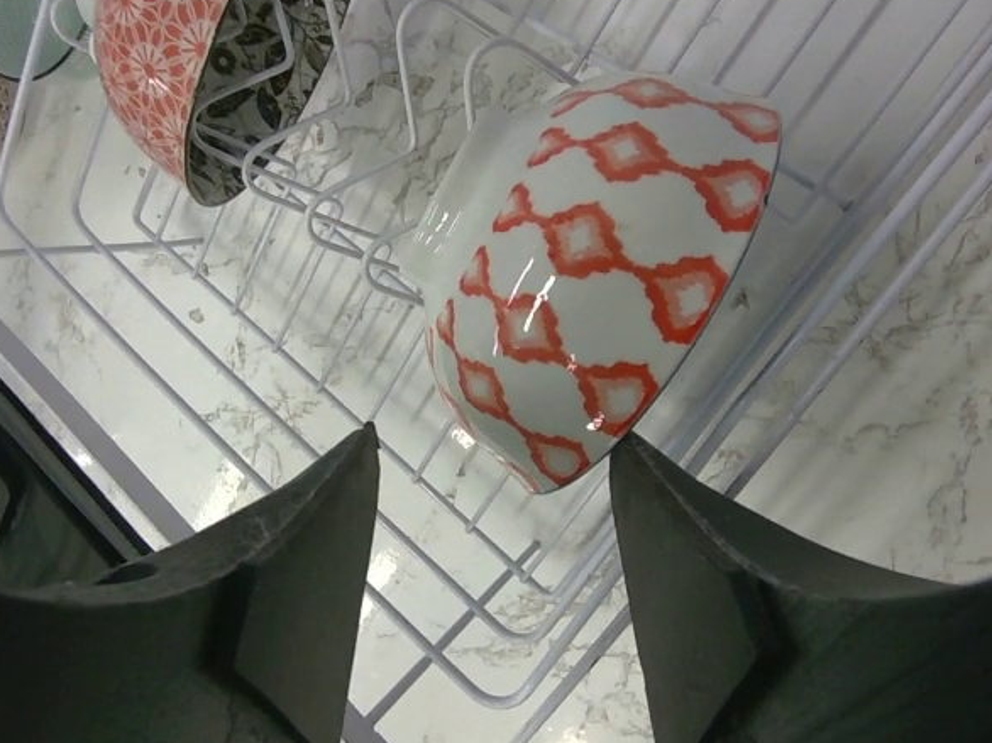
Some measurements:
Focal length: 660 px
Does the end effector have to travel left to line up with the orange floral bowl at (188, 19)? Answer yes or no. Yes.
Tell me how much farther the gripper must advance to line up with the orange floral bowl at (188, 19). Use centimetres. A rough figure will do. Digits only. 10
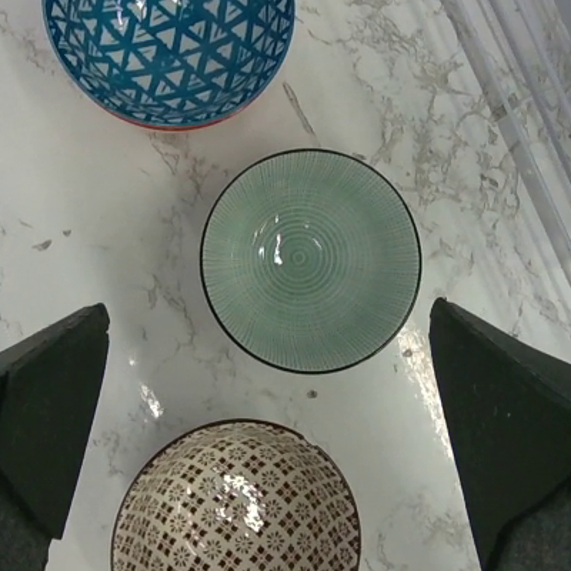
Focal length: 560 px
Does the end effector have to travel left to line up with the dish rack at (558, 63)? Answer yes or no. No.
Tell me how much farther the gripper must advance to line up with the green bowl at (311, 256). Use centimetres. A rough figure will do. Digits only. 12
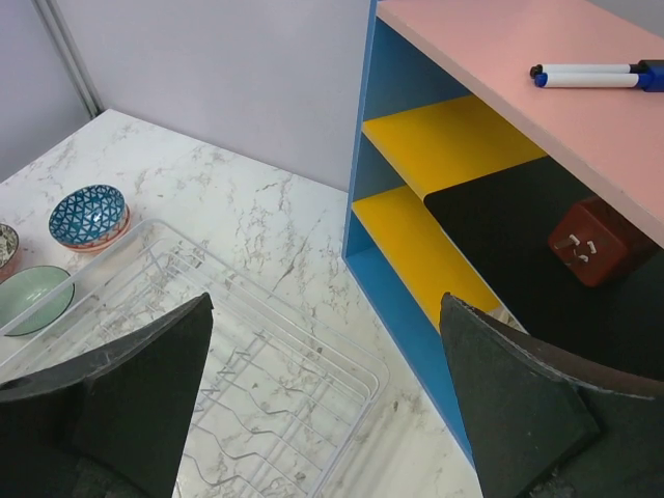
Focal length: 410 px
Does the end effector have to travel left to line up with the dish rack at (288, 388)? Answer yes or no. Yes.
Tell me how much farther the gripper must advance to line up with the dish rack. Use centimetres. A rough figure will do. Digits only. 13
